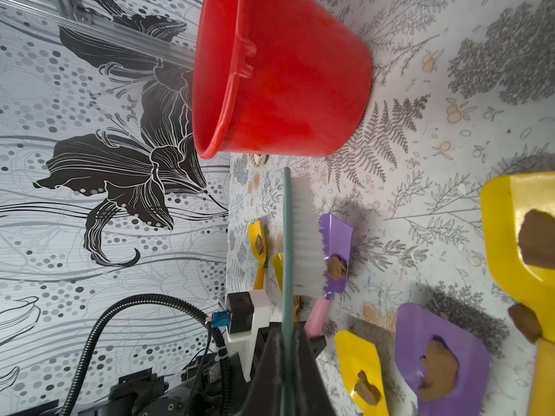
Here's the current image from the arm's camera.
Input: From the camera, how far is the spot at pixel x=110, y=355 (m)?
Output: 0.687 m
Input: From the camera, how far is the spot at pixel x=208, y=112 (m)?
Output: 0.350 m
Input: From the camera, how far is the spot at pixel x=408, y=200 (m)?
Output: 0.239 m
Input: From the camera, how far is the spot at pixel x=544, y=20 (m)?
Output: 0.156 m
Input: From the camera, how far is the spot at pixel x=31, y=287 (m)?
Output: 0.603 m
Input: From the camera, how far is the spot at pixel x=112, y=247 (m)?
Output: 0.682 m
